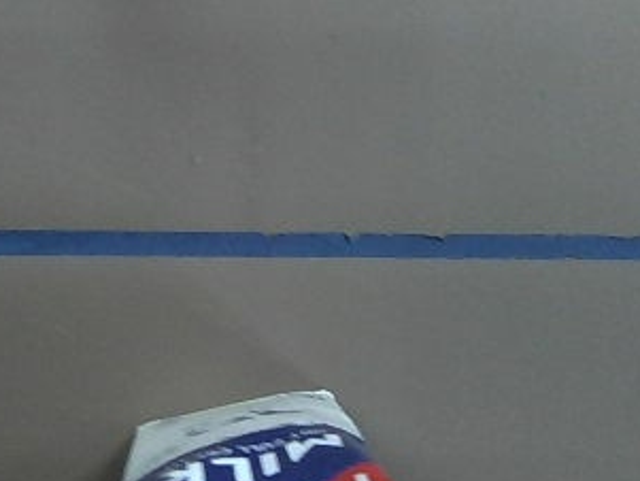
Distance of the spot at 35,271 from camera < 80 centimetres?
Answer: Yes
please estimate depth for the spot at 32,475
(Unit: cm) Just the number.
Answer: 36.6
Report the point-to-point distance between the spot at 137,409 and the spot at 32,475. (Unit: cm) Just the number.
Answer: 4.6
